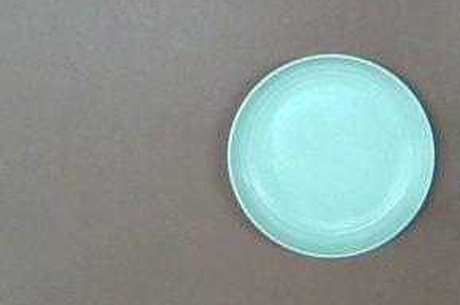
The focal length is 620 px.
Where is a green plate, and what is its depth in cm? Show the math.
Location: (331, 156)
Opposite edges: (226, 156), (435, 156)
Size in the image = 435 − 226 = 209 px
True size ≈ 20.1 cm
Depth = focal length × true size / size in the image = 620 × 20.1 / 209 = 59.6 cm
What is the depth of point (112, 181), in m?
0.631
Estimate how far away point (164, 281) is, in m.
0.647
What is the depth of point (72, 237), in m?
0.642
